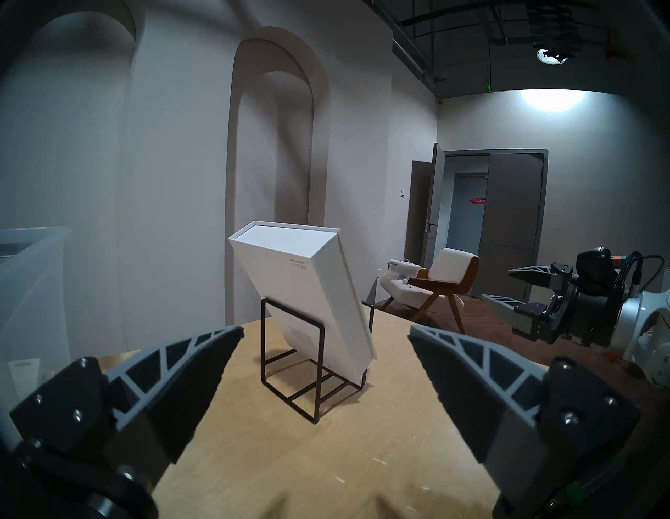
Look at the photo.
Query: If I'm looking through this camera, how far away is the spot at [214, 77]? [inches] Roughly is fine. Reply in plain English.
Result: 46 inches.
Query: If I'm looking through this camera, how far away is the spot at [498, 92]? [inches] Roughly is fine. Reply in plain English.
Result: 124 inches.
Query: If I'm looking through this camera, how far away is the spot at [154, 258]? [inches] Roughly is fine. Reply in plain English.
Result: 44 inches.
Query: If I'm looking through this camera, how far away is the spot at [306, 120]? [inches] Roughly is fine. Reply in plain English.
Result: 74 inches.
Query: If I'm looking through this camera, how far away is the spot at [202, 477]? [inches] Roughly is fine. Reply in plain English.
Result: 8 inches.
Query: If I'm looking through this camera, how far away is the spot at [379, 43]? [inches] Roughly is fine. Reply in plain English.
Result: 83 inches.
